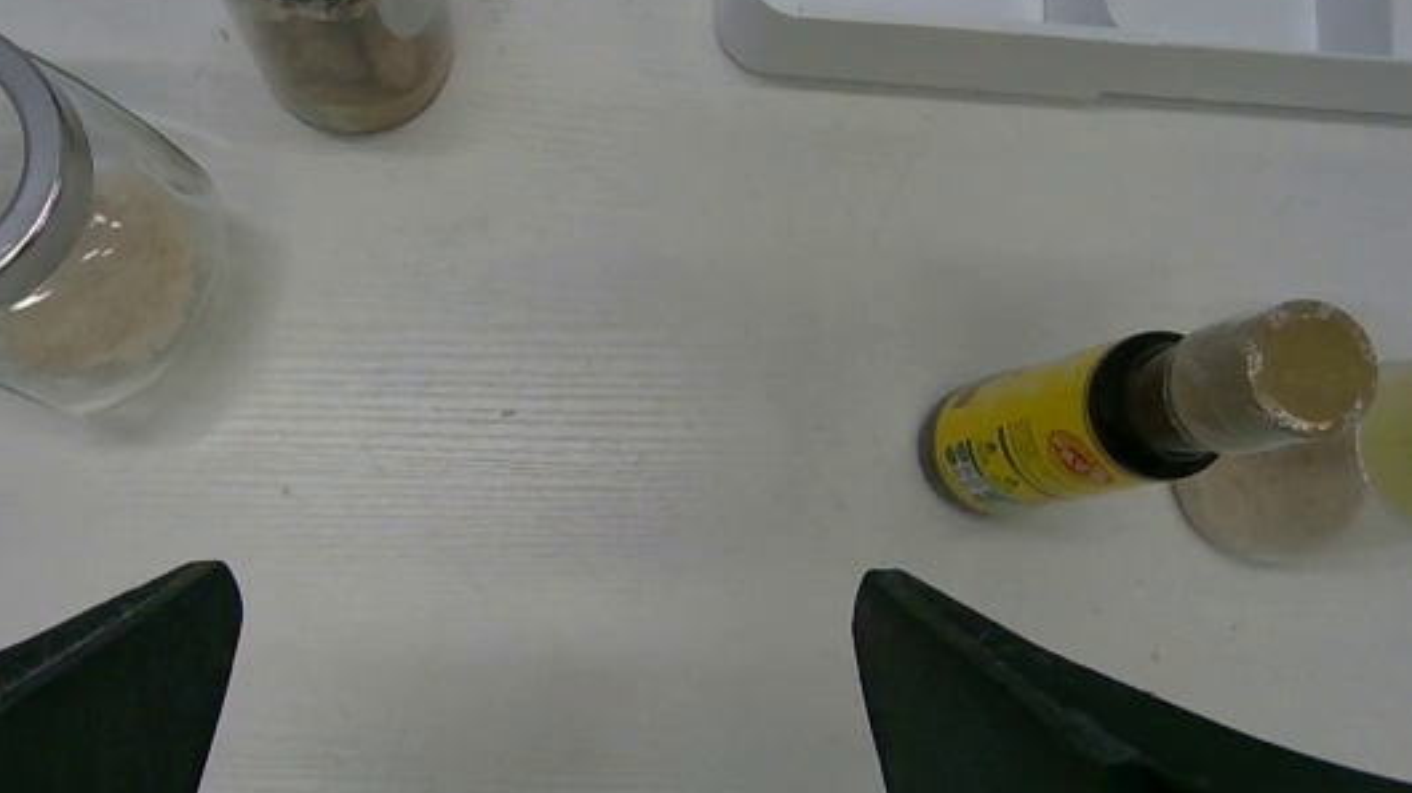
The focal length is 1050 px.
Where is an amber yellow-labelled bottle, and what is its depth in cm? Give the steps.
Position in the image: (1143, 409)
Edges: (1133, 338), (1163, 482)
Span in the image = √((1163 − 1133)² + (482 − 338)²) = 147 px
Actual span ≈ 3.5 cm
Depth = focal length × actual span ÷ span in the image = 1050 × 3.5 ÷ 147 = 25.0 cm
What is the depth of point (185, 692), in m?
0.133
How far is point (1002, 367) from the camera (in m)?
0.352
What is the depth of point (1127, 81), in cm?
34.9
